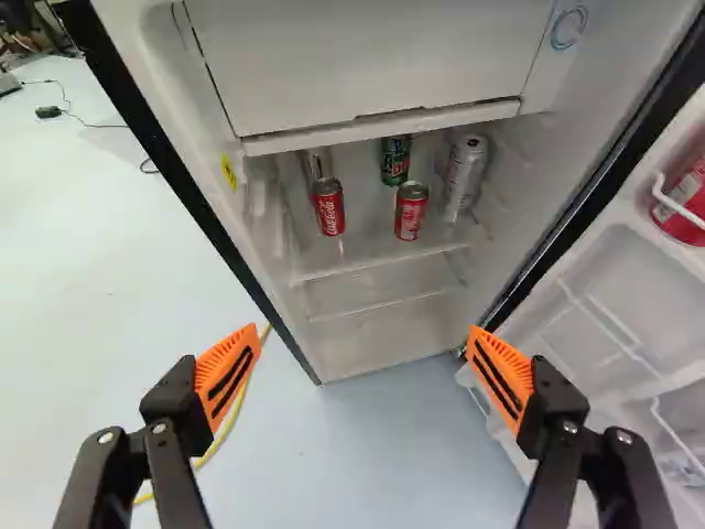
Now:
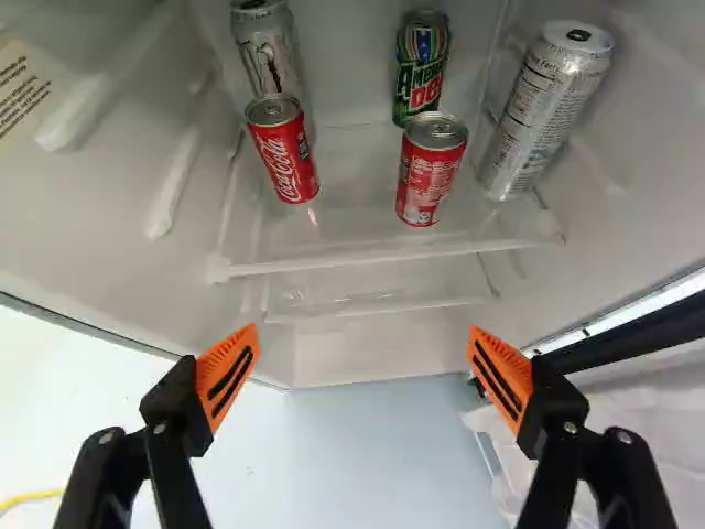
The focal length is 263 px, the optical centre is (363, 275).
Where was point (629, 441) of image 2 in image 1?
on the gripper
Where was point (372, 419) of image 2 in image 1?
[391, 394]
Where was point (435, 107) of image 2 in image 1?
[407, 172]
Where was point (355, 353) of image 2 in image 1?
[369, 347]
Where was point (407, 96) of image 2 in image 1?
[390, 168]
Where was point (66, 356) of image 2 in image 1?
[124, 386]
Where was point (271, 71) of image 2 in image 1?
[318, 165]
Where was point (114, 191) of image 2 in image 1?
[268, 233]
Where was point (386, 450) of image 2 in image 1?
[405, 415]
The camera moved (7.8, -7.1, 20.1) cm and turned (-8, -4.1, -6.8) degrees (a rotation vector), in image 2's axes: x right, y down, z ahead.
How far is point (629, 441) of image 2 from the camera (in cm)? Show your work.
In image 1: it moves with the camera, so can't triangulate
Depth by eye: about 9.6 cm
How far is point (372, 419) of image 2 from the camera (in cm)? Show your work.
In image 1: (391, 394)
Lens distortion: small
Without the rotation = (391, 394) rotated by (8, 4.1, 6.8) degrees = (397, 356)
Shift in y = 356 - 419 = -63 px
Pixels from centre = 356 - 275 = 81 px
Depth = (focal length * move down - pixels from centre * move ahead) / shift = (263 * (-7.1) - 81 * 20.1) / (-63) = (-1867.3 - 1628.1) / (-63) = -3495.4 / (-63) = 55.5 cm
